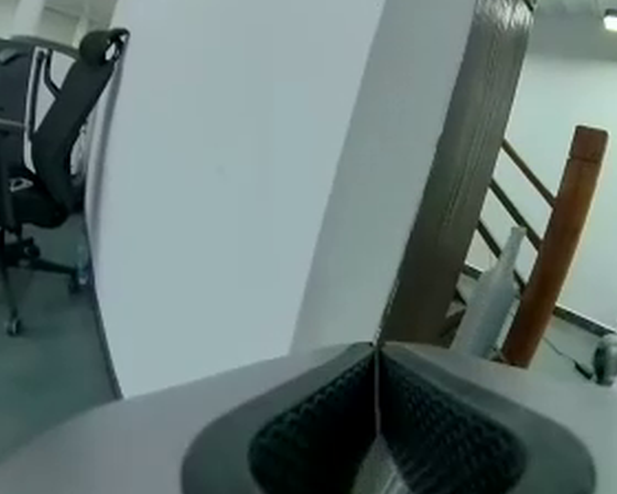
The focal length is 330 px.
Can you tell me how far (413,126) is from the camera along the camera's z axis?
231 millimetres

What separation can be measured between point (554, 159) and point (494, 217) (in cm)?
72.3

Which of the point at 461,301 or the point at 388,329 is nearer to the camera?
the point at 388,329

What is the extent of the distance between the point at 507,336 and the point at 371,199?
163.1 centimetres

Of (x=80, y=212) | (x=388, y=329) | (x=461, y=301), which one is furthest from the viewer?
(x=80, y=212)

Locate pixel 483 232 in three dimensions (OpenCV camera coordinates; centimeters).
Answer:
(88.8, -5.1, 155.1)

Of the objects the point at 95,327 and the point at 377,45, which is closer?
the point at 377,45

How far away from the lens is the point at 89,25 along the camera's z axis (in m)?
6.594

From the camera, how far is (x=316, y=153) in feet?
0.754

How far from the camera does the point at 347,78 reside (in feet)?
0.668

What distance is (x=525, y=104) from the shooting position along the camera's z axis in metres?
2.280

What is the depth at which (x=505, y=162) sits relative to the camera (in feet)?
8.131

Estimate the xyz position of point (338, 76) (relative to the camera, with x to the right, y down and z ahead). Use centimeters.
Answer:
(1.8, -11.8, 21.1)

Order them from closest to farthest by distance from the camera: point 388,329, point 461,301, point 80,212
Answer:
point 388,329 → point 461,301 → point 80,212

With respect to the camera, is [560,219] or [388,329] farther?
[560,219]

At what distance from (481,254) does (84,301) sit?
9.823 feet

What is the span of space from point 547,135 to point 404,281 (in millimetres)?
2803

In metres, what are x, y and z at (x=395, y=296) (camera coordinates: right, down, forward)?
(0.078, 0.047, 0.301)

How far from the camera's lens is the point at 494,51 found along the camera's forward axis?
254 mm

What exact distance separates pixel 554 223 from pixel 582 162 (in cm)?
30.6

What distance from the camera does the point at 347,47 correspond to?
203 millimetres

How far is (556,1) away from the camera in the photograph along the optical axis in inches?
67.75

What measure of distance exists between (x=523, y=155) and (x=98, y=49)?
9.851ft
